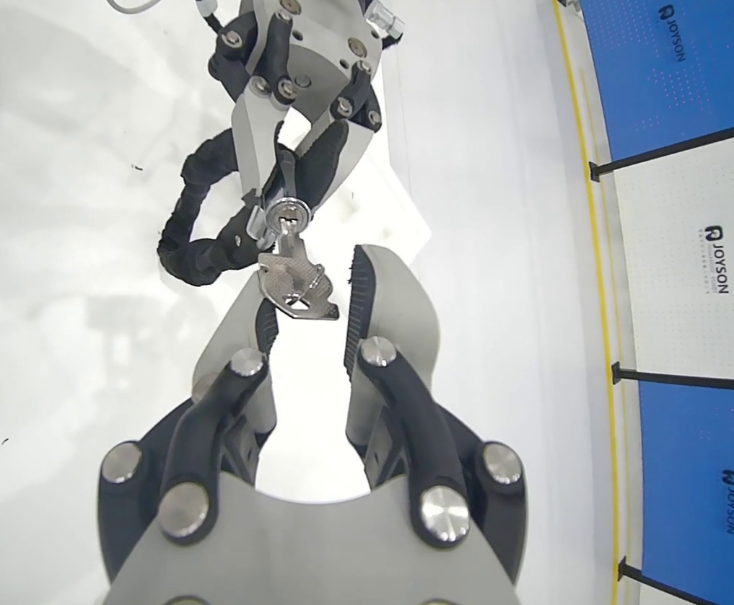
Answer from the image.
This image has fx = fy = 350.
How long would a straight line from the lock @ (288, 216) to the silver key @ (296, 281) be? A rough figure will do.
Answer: They're about 34 mm apart.
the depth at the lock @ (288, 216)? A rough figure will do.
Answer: The camera is 137 mm from the lock @ (288, 216).
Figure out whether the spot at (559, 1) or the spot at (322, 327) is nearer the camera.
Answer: The spot at (322, 327) is closer.
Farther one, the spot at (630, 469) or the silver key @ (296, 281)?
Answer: Probably the spot at (630, 469).
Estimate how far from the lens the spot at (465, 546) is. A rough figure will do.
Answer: The camera is 60 mm from the spot at (465, 546).
